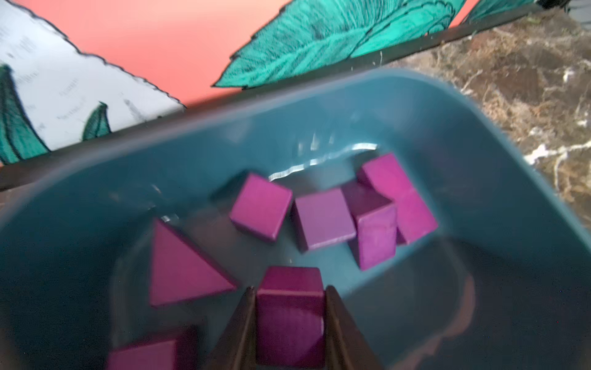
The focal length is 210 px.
sensor-to-purple brick at (290, 319) distance: 7.8 centimetres.
camera distance difference the dark blue storage bin at (319, 122) vs the point at (315, 354): 5.9 centimetres.
the point at (49, 77) camera range: 14.2 centimetres.
the point at (261, 119) compared to the point at (355, 330), nearer: The point at (355, 330).
measured depth of the point at (178, 298): 10.4 centimetres.
the point at (271, 308) observed depth: 7.9 centimetres.
